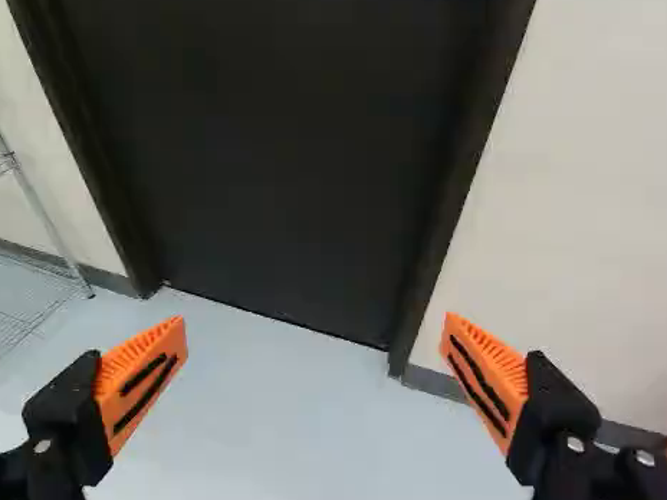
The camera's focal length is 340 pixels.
Of the closed dark door seen at (256, 102) and pixel (170, 289), the one farther from the camera is pixel (170, 289).
Between pixel (16, 209) and pixel (592, 62), the one lying at greater depth is pixel (16, 209).
Measured point to point, pixel (592, 62) and pixel (253, 69) are 54.7 centimetres apart.
From where the picture was taken, pixel (157, 380) is about 15.6 centimetres away.
